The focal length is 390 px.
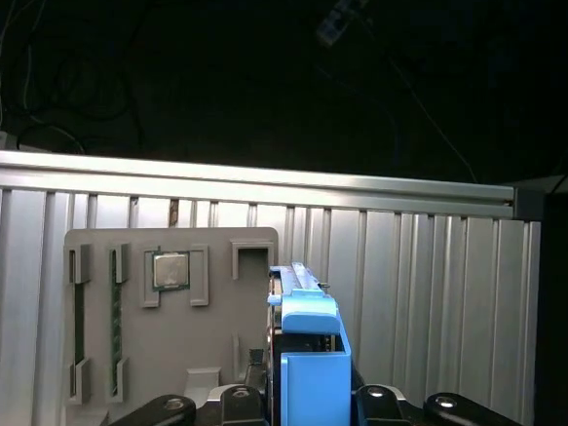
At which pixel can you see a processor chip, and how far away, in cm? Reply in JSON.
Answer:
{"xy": [170, 269], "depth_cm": 37.1}

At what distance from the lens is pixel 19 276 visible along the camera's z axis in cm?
36.8

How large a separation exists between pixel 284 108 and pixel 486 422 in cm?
122.8

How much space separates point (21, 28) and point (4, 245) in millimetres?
1116

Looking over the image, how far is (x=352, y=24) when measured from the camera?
1290 millimetres

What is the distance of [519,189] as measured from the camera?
1.428ft

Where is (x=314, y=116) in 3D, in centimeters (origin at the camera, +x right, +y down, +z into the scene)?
(10.0, -31.7, 127.3)

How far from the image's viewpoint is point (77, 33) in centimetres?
117.9

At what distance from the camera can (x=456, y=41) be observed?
135.3 cm

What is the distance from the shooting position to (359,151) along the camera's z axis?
4.246 ft

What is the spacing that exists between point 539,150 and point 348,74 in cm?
76.3

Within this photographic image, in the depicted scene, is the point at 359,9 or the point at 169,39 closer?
the point at 169,39

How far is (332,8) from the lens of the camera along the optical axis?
4.194ft

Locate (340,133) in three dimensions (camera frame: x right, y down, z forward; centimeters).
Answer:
(18.8, -26.6, 128.5)

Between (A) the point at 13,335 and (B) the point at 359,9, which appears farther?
(B) the point at 359,9

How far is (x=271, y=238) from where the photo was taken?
15.55 inches

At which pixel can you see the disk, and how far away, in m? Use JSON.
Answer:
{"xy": [313, 368], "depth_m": 0.110}

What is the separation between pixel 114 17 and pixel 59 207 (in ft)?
3.475

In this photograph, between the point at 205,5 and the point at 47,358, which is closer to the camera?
the point at 47,358

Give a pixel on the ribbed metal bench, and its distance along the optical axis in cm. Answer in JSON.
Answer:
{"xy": [412, 272], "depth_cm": 42.1}

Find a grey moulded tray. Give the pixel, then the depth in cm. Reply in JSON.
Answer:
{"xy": [168, 368], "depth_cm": 37.7}
